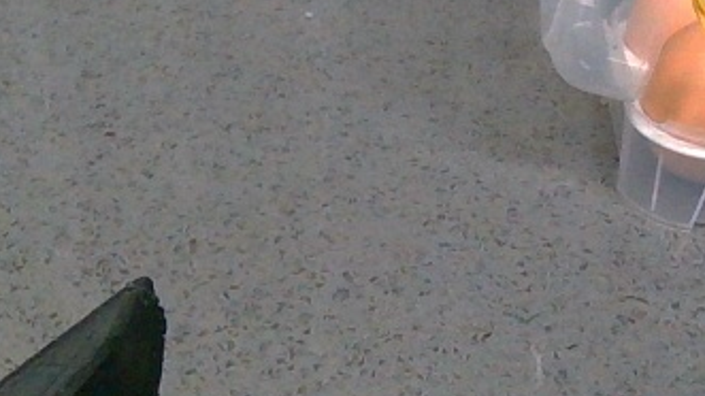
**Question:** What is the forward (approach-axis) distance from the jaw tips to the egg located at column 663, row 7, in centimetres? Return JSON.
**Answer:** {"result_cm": 18.1}

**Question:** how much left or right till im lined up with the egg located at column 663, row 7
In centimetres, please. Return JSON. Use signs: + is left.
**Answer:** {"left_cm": -6.6}

